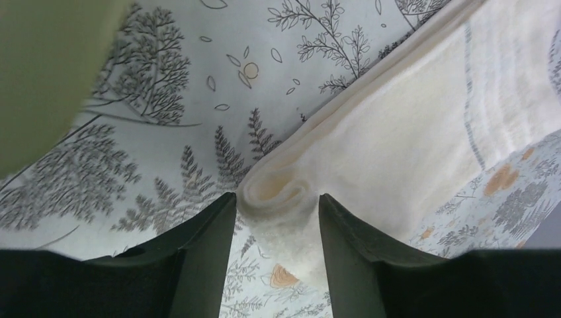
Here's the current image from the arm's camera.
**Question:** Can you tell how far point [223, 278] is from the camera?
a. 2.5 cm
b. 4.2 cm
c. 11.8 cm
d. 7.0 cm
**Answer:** c

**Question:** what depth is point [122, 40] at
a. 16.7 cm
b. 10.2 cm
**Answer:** b

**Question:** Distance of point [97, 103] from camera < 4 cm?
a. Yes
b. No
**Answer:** b

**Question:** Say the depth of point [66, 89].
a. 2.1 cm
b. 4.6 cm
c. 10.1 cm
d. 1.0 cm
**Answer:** c

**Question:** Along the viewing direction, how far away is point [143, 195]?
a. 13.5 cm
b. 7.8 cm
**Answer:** a

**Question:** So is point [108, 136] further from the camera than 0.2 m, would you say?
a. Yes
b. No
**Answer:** b

